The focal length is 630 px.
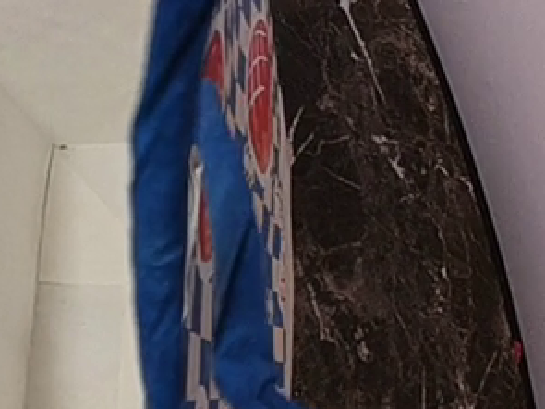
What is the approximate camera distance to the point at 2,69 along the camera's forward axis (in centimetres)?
29.8

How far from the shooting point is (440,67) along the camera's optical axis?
23.66 inches

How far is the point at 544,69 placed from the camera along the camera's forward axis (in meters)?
0.518

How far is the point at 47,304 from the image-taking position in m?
0.374

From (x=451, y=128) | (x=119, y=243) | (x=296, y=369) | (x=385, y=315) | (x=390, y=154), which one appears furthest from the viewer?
(x=451, y=128)

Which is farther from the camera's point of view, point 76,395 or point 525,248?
point 525,248

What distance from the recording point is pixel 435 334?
0.502 meters

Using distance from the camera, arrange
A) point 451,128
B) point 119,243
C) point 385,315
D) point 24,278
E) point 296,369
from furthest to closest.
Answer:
point 451,128
point 385,315
point 296,369
point 119,243
point 24,278

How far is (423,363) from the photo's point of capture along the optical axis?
489mm

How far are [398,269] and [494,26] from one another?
247mm

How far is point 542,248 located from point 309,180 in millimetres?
235

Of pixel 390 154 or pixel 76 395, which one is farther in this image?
pixel 390 154

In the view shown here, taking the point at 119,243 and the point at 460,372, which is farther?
the point at 460,372

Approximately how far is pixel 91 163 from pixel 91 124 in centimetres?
3.8

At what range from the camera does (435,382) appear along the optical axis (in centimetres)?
49.0

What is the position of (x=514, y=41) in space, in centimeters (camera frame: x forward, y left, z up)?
(54.1, -22.4, 14.7)

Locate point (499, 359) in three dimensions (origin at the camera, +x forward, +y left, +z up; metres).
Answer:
(0.531, -0.205, -0.135)

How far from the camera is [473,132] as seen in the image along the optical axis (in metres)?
0.595

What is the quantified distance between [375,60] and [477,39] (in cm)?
10.9

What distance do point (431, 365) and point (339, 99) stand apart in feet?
0.753

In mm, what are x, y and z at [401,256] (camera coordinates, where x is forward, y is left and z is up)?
(506, -105, -41)

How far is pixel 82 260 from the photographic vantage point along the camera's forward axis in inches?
15.22

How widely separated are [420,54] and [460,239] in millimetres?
180
